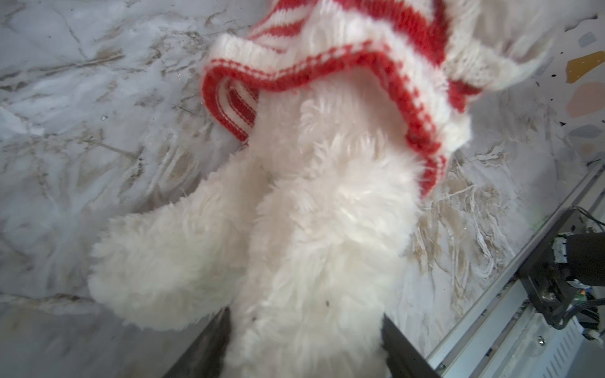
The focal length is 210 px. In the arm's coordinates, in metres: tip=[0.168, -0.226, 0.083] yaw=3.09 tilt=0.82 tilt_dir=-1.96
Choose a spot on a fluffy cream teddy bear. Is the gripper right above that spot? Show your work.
Fluffy cream teddy bear: at (351, 80)
Going straight down, the gripper lands at: (262, 300)
Gap right in the picture: about -0.001 m
Gap up in the picture: about 0.074 m
Picture right, in the arm's axes = (cos(yaw), sin(yaw)) = (cos(3.09), sin(3.09)) = (-0.999, 0.052)
Picture up, in the arm's axes = (-sin(yaw), cos(yaw)) = (-0.052, -0.999)
Move = gap right * picture right + gap up * picture up = -0.001 * (-0.999, 0.052) + 0.074 * (-0.052, -0.999) = (-0.003, -0.074) m
New position = tip + move = (0.168, -0.226) + (-0.003, -0.074) = (0.165, -0.300) m
Length of the move = sqrt((-0.003)^2 + (-0.074)^2) = 0.074 m
Lined up (within 0.02 m)? 0.074 >= 0.02, so no
